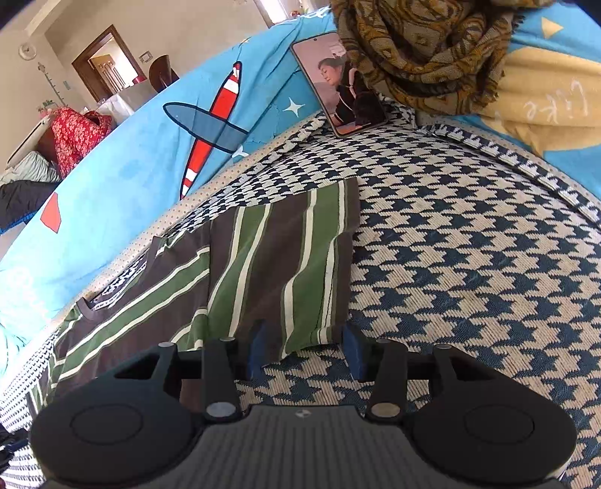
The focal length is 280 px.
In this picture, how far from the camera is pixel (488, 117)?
7.7 in
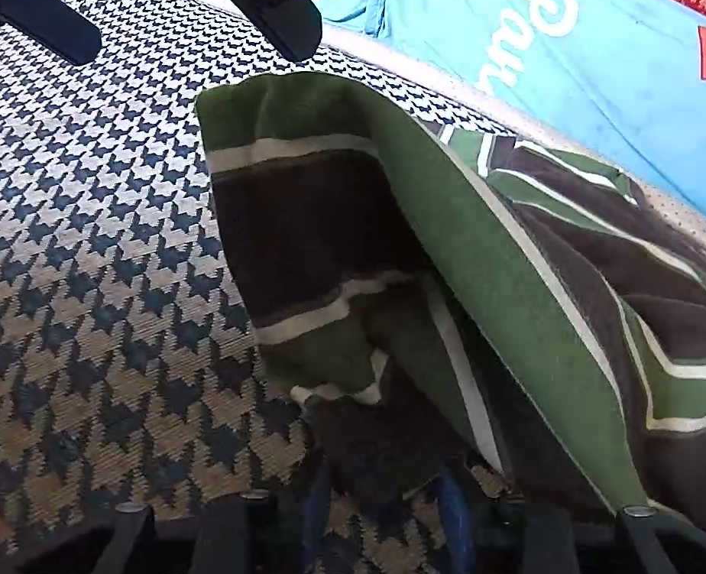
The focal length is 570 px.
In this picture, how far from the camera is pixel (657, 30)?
15.7 in
